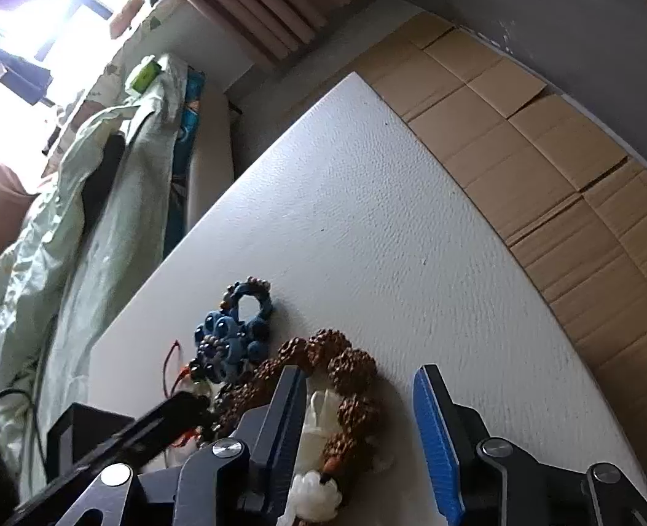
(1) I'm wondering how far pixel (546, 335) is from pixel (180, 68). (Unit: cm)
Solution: 150.1 centimeters.
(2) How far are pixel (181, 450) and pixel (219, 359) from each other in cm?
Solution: 8.5 centimeters.
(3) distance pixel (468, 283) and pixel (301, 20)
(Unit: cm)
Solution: 152.4 centimeters.
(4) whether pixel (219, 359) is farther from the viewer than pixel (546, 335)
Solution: Yes.
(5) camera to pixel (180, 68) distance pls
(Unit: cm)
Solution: 123.8 centimeters.
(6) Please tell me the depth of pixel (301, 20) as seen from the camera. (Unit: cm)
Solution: 129.4 centimeters.
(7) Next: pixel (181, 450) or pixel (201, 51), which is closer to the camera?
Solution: Pixel (181, 450).
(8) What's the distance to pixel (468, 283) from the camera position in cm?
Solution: 13.5 centimeters.
